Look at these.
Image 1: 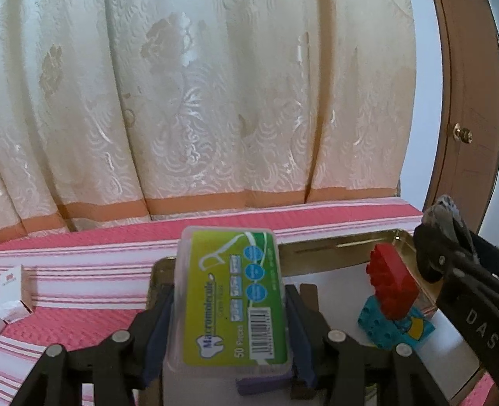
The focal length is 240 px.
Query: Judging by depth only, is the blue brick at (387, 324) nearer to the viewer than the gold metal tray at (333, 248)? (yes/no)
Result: yes
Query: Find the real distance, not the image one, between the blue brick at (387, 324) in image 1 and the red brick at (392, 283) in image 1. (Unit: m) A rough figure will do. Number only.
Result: 0.03
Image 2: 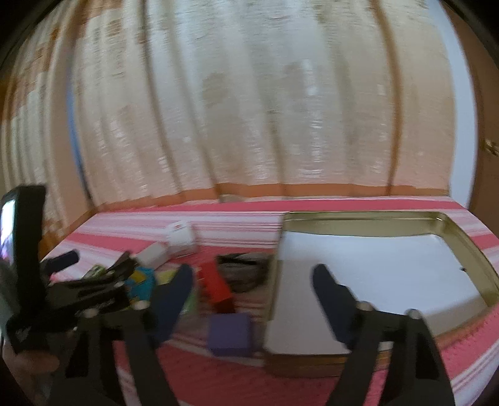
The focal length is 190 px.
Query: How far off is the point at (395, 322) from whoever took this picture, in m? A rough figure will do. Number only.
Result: 0.05
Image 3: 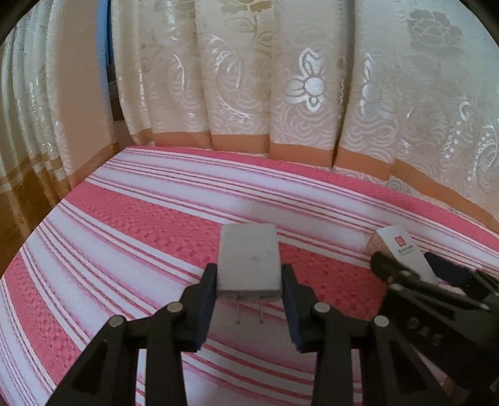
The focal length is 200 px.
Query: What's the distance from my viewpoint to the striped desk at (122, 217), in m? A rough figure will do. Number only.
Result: 0.20
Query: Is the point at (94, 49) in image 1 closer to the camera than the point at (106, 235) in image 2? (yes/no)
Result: yes
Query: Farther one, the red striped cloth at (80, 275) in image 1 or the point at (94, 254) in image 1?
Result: point at (94, 254) in image 1
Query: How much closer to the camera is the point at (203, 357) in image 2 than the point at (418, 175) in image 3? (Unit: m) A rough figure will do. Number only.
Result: 0.10
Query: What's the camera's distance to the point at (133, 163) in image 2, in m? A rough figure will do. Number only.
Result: 0.43
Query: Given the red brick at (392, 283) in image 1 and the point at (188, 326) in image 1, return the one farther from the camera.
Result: red brick at (392, 283) in image 1
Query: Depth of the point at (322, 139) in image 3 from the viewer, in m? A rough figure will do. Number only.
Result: 0.25
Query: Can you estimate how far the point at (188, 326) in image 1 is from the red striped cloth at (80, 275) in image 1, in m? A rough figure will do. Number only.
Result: 0.23
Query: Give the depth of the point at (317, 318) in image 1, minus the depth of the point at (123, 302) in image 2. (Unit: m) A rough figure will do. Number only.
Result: -0.03
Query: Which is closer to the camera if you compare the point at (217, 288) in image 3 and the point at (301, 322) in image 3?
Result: point at (301, 322) in image 3
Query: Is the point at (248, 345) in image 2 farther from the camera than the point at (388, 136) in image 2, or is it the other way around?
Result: point at (388, 136) in image 2
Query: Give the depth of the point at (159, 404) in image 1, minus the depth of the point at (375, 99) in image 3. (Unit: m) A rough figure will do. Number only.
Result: -0.07
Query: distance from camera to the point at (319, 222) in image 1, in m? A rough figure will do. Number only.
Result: 0.37
